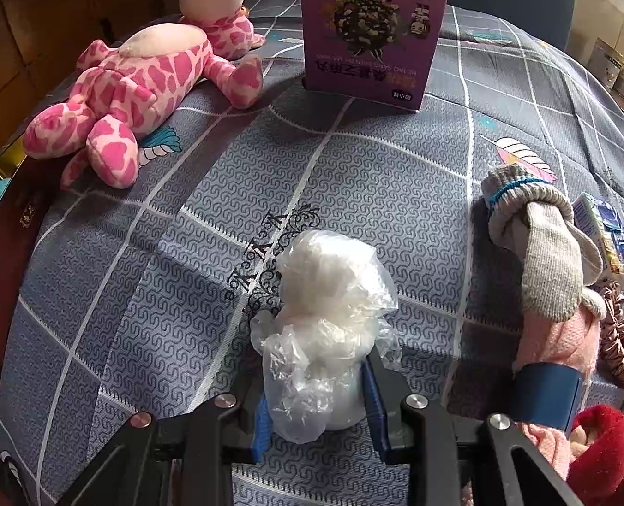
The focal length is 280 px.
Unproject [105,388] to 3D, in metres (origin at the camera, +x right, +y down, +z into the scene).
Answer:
(-0.101, 0.063, 0.098)

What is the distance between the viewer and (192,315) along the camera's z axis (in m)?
0.12

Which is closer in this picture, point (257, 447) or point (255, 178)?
point (257, 447)

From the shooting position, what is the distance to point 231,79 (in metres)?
0.19

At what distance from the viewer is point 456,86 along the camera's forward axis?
0.25 meters

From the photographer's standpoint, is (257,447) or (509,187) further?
(509,187)

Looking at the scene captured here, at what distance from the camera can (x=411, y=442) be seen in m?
0.06

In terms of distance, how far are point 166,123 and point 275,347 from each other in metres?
0.22

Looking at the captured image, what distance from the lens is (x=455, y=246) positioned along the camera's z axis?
5.81 inches

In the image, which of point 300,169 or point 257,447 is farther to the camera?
point 300,169

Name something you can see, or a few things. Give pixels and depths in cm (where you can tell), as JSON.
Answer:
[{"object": "pink spotted plush giraffe", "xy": [141, 84], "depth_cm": 15.7}, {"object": "purple carton", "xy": [372, 38], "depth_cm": 16.4}, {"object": "small blue-white packet", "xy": [603, 227]}, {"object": "grey checked bedspread", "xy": [372, 181], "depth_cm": 17.1}]

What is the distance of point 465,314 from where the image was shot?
12.7 centimetres

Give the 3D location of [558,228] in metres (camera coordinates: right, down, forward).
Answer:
(0.117, -0.014, 0.097)

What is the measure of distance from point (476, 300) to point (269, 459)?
12.7 cm

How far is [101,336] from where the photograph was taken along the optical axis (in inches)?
4.78

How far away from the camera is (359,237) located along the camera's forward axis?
0.15 meters

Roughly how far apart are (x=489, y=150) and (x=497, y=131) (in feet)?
0.13

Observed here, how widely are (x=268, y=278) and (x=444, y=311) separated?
8.9cm
